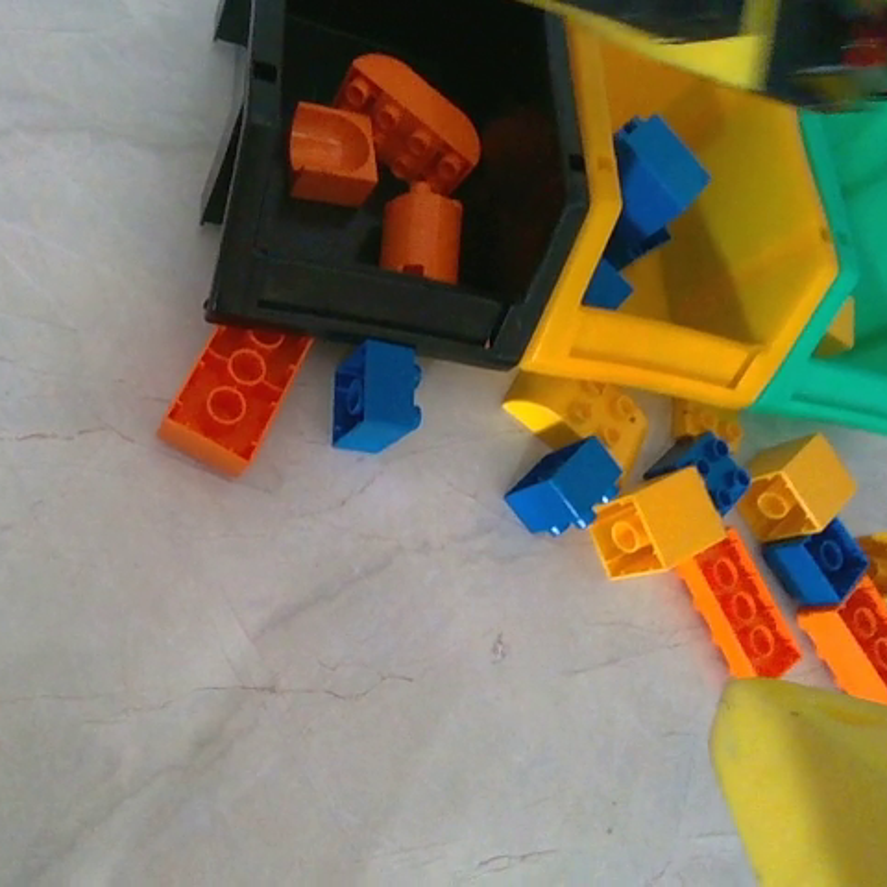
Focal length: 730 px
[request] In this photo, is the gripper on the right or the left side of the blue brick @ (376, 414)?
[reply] left
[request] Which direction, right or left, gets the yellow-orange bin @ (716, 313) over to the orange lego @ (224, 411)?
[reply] left
